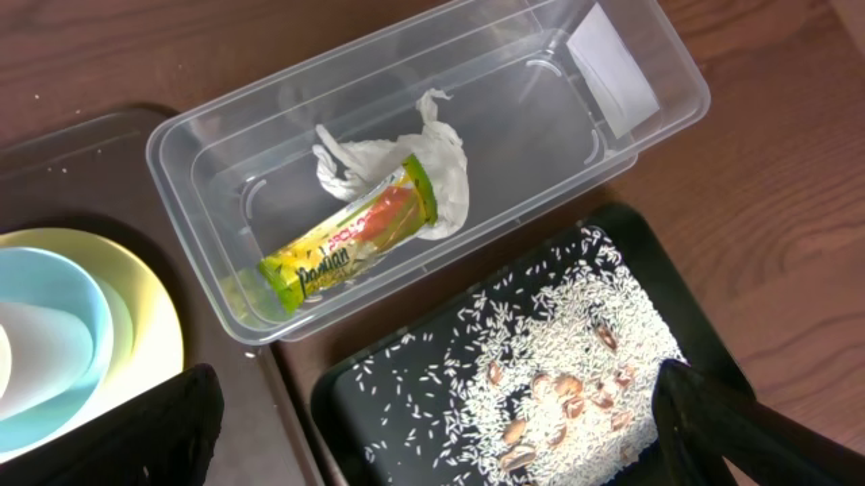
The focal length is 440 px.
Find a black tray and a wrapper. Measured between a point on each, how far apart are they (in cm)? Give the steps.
Black tray: pixel (343, 412), depth ~ 31.5 cm
Wrapper: pixel (346, 243), depth ~ 30.7 cm
Gap in the image plane ~ 12.2 cm
Depth gap = 31.5 - 30.7 = 0.8 cm
Distance = sqrt(gap in the image plane**2 + depth gap**2) = sqrt(12.2**2 + 0.8**2) = 12.2 cm
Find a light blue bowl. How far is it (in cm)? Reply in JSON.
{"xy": [43, 281], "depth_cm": 26.5}
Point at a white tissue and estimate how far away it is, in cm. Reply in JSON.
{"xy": [371, 157], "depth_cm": 31.9}
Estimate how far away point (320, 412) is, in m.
0.312
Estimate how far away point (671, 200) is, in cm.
37.2
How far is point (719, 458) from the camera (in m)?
0.079
